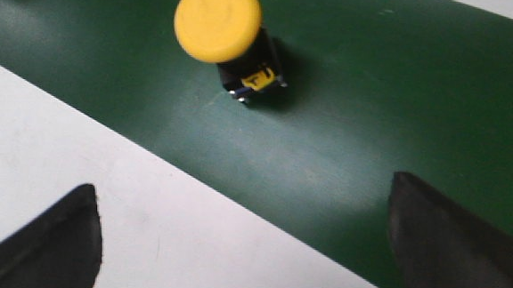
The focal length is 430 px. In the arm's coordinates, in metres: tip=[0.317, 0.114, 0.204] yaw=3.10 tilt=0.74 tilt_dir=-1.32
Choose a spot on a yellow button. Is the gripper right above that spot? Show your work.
Yellow button: at (217, 13)
Spot straight below the gripper: (302, 227)
Gap right in the image: about -0.016 m
Gap up in the image: about 0.076 m
Image right, in the arm's axes = (cos(yaw), sin(yaw)) = (cos(3.10), sin(3.10)) = (-0.999, 0.042)
Image up, in the arm's axes = (-sin(yaw), cos(yaw)) = (-0.042, -0.999)
Move = gap right * image right + gap up * image up = -0.016 * (-0.999, 0.042) + 0.076 * (-0.042, -0.999) = (0.013, -0.077) m
Target = tip + move = (0.317, 0.114) + (0.013, -0.077) = (0.330, 0.037) m
Length of the move = sqrt(0.013^2 + (-0.077)^2) = 0.078 m
Lined up (within 0.02 m)? 0.078 >= 0.02, so no
